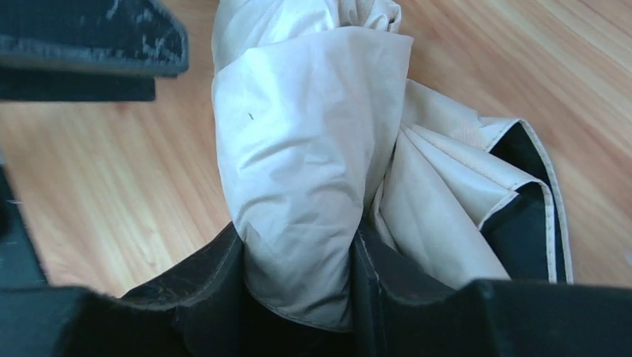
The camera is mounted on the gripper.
Operator: Please verify whether the lens is less than 160 millimetres from pixel (269, 254). Answer in JSON.
Robot: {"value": true}
Operator: Estimate how far from the lens pixel (474, 210) is. Measure in millimetres. A rough figure will do. Answer in JSON.
Robot: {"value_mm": 123}
Operator: More than 80 millimetres between the camera and pixel (455, 54)? Answer in JSON.
Robot: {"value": true}
Operator: camera distance: pixel (541, 8) less than pixel (28, 184)? Answer in JSON.
Robot: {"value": true}
